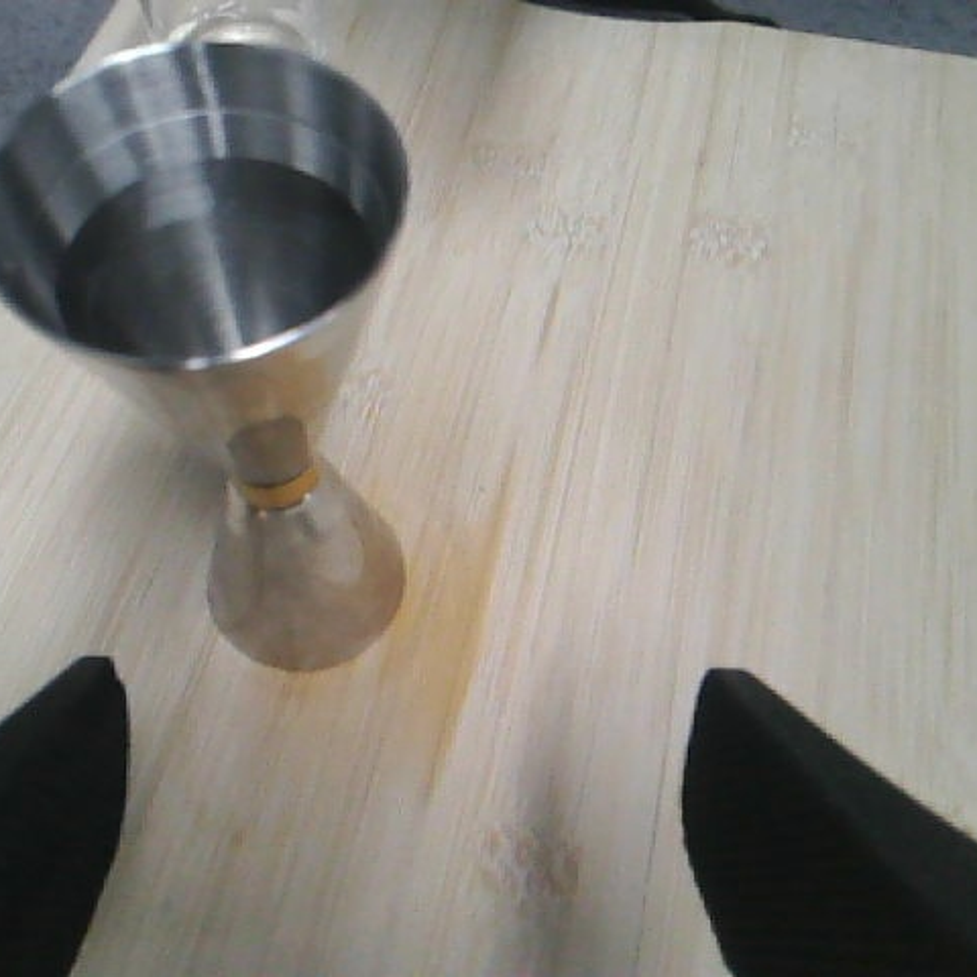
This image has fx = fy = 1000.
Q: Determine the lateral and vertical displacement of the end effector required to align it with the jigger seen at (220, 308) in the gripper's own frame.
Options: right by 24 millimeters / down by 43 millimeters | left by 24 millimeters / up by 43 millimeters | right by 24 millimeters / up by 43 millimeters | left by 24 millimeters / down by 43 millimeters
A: left by 24 millimeters / up by 43 millimeters
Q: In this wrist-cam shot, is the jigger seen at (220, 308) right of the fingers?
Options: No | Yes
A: No
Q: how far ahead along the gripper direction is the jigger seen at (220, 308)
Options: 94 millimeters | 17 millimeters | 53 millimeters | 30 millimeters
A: 30 millimeters
